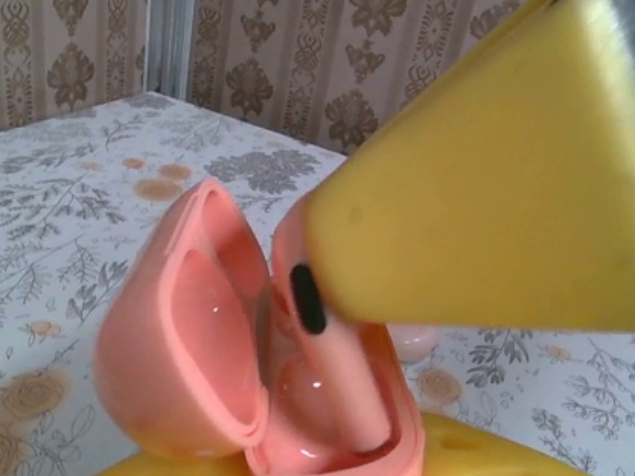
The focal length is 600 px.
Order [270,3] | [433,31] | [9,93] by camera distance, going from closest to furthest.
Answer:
1. [9,93]
2. [433,31]
3. [270,3]

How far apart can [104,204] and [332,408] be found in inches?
17.05

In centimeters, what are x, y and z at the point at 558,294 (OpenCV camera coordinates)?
(2.2, 0.5, 5.4)

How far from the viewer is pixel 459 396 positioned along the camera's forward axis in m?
0.35

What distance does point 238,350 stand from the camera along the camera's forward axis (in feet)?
0.24

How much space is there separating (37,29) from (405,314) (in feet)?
2.10

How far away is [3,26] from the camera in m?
0.55

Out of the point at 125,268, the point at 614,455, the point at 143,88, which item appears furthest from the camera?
the point at 143,88

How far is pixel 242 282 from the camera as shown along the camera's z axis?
3.63 inches

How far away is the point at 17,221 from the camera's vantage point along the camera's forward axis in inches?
16.62

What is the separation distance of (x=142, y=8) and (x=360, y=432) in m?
0.74

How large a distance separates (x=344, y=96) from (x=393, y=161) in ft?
2.18

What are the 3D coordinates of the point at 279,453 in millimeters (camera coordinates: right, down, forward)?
(-4, 25, 68)

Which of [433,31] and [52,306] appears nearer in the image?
[52,306]

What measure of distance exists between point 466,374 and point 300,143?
0.37m

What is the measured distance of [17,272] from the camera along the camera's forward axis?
0.37 meters

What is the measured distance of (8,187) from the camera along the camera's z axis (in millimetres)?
461

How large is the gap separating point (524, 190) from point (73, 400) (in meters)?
0.29

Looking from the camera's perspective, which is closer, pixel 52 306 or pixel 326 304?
pixel 326 304

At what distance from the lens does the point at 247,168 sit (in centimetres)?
57.9

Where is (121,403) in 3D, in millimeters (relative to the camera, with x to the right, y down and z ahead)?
(-20, 17, 61)

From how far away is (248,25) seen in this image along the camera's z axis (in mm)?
719

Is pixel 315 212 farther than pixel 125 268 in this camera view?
No
